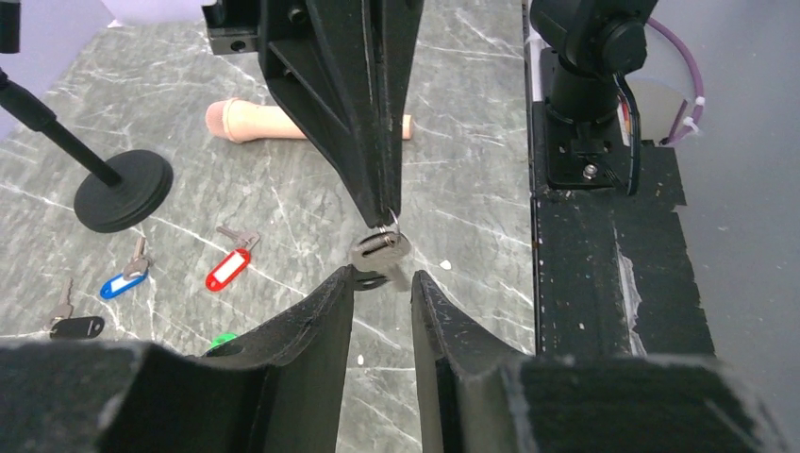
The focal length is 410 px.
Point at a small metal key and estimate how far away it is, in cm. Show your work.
Position in the image: (378, 254)
Edges: (350, 259), (400, 262)
Apparent size = √((400 - 350)² + (262 - 259)²) = 50 px
True size ≈ 2.1 cm
Depth = focal length × true size / apparent size = 410 × 2.1 / 50 = 17.2 cm
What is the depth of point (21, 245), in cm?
45.2
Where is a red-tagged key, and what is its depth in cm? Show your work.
Position in the image: (231, 266)
Edges: (208, 289), (247, 250)
Apparent size = √((247 - 208)² + (289 - 250)²) = 55 px
True size ≈ 5.0 cm
Depth = focal length × true size / apparent size = 410 × 5.0 / 55 = 37.3 cm
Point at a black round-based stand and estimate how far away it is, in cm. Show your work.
Position in the image: (112, 207)
Edges: (84, 224), (163, 159)
Apparent size = √((163 - 84)² + (224 - 159)²) = 102 px
True size ≈ 10.7 cm
Depth = focal length × true size / apparent size = 410 × 10.7 / 102 = 43.0 cm
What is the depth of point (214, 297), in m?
0.376
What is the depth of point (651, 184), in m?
0.359
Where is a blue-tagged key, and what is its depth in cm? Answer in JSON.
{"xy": [118, 285], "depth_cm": 39.8}
